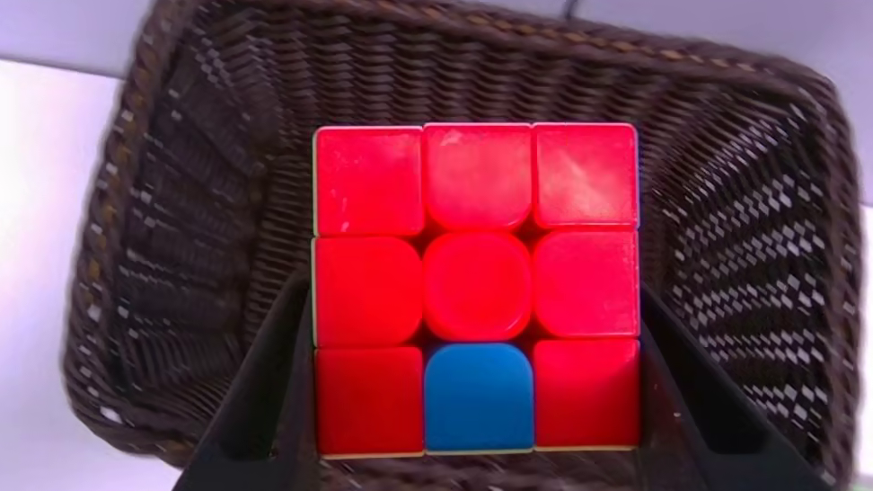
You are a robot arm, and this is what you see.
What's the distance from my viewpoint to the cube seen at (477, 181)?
About 106 mm

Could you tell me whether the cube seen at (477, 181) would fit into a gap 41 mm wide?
Yep

